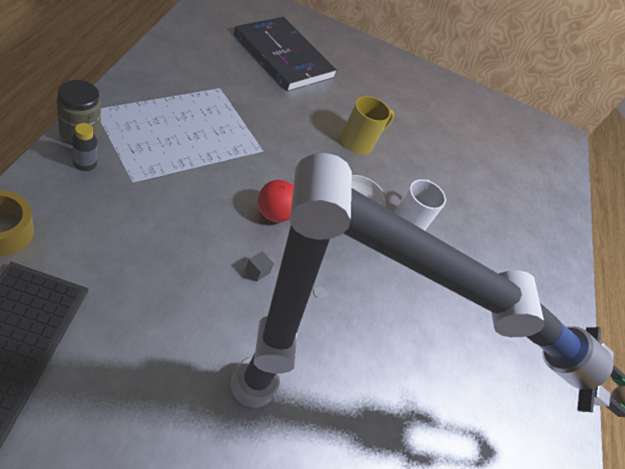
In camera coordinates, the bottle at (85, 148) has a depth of 39.0 inches.
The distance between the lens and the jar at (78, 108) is 39.2 inches.
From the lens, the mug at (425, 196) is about 46.5 inches away.
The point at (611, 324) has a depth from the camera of 93.1 inches.
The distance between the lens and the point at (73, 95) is 39.3 inches.
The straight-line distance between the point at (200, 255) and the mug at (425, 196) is 19.2 inches.
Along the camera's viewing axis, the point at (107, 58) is 95.3 inches out.
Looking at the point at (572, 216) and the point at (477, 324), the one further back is the point at (572, 216).
